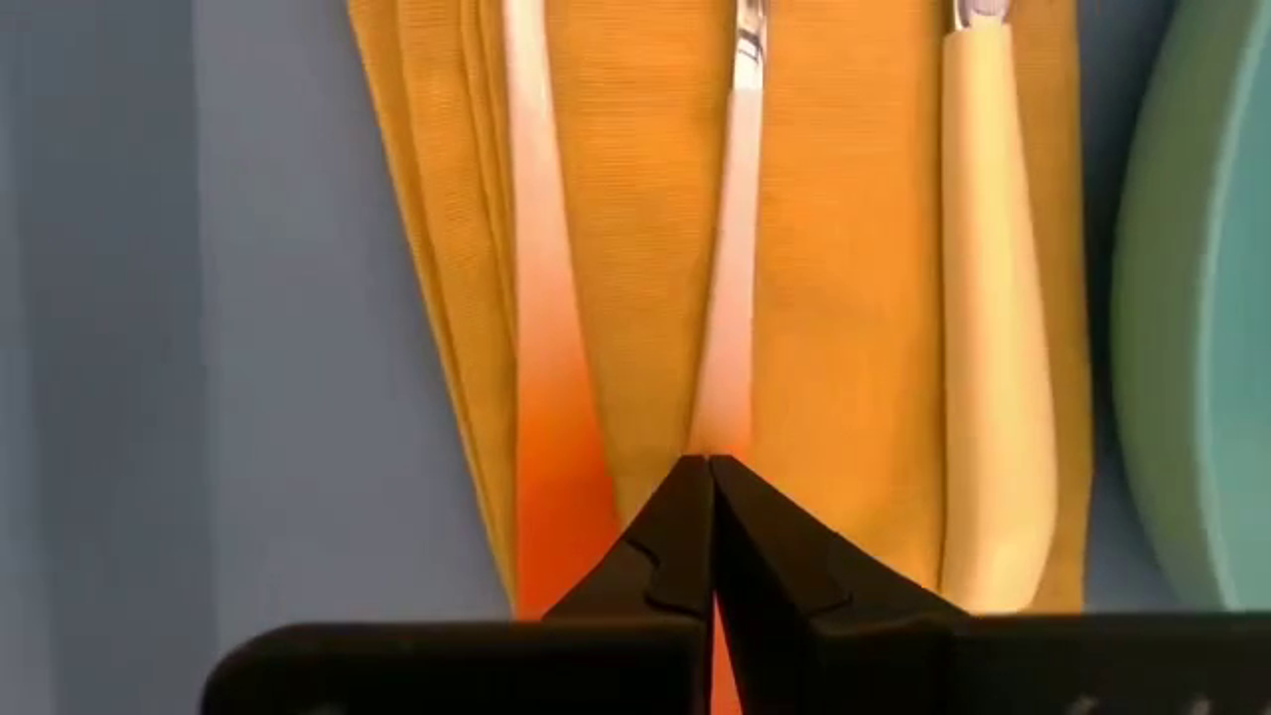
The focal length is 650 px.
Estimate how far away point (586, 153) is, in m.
0.104
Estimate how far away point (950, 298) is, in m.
0.120
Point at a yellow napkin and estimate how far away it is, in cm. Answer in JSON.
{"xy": [848, 408], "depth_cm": 12.1}
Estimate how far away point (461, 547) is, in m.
0.115
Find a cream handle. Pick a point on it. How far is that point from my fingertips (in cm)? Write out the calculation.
Where the fingertips would meet: pixel (700, 477), depth ~ 11.0 cm
Cream handle: pixel (999, 414), depth ~ 12.0 cm
Ahead = object depth - fingertip depth = 12.0 - 11.0 = 1.0 cm
Right of the fingertips ~ 5.7 cm
Down from the fingertips ~ -1.0 cm
Total distance = sqrt(ahead**2 + right**2 + down**2) = sqrt(1.0**2 + 5.7**2 + (-1.0)**2) = 5.9 cm
